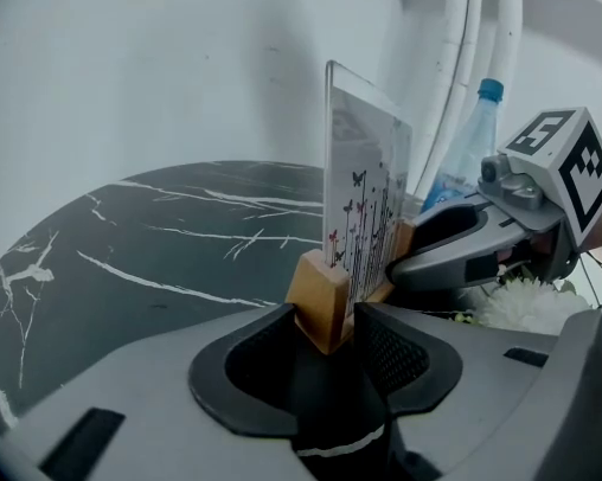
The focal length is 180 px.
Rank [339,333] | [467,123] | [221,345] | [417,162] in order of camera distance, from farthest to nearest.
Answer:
1. [417,162]
2. [467,123]
3. [339,333]
4. [221,345]

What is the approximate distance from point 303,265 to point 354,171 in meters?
0.05

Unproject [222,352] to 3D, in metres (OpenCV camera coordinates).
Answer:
(-0.025, 0.036, 0.052)

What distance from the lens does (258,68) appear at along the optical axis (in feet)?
1.00

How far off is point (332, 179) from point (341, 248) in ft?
0.12

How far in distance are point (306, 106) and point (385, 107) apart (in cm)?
48.9

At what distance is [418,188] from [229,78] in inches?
26.05

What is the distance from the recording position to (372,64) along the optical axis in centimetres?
48.0

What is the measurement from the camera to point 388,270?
13.0 centimetres

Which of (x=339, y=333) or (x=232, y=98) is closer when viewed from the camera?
(x=339, y=333)

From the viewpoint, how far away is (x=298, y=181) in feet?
1.12

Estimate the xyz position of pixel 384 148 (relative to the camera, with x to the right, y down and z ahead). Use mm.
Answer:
(46, -50, 84)

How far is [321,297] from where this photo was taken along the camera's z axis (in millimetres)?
88

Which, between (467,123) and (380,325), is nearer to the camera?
(380,325)

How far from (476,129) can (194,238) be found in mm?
329

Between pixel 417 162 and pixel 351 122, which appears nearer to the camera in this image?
pixel 351 122

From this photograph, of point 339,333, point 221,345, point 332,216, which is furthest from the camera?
point 339,333

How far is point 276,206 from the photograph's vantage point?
24.4 cm

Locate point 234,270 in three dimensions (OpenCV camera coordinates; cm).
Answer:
(-5.5, 2.5, 14.6)

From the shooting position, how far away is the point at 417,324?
6.2 centimetres

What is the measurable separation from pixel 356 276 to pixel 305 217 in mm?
142

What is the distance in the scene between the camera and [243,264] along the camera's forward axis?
0.502 ft

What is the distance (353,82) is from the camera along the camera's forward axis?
0.06m
